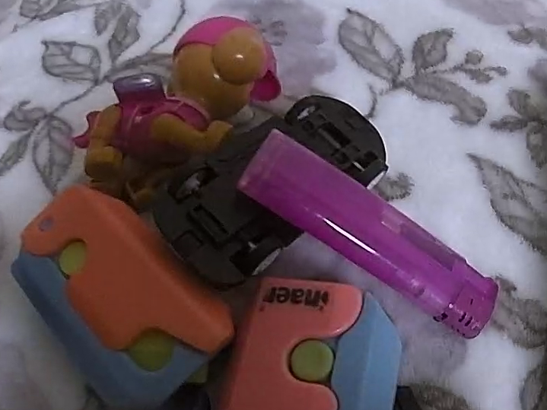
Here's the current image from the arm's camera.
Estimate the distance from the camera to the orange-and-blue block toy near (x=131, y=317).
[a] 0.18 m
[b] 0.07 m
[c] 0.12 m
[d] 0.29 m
[c] 0.12 m
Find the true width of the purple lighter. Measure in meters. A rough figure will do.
0.02 m
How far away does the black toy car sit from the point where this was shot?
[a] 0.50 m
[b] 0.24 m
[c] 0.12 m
[c] 0.12 m
